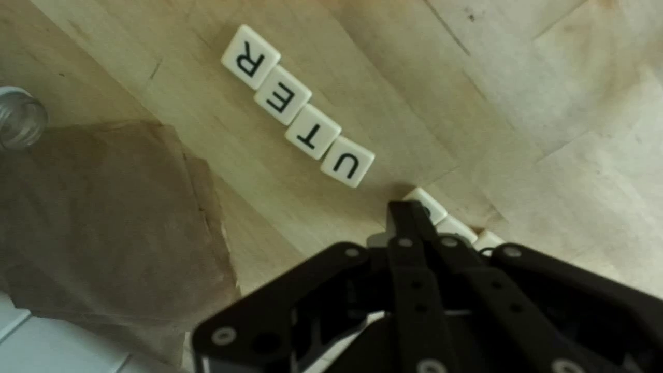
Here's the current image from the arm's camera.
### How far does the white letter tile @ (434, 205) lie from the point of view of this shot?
Around 17.0 centimetres.

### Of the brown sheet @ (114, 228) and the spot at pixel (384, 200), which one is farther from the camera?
The brown sheet @ (114, 228).

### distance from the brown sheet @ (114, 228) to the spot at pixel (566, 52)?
Around 23.3 centimetres.

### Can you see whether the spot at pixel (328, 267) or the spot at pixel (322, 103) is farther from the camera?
The spot at pixel (322, 103).

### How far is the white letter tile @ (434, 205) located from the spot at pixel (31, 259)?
Around 25.1 centimetres.

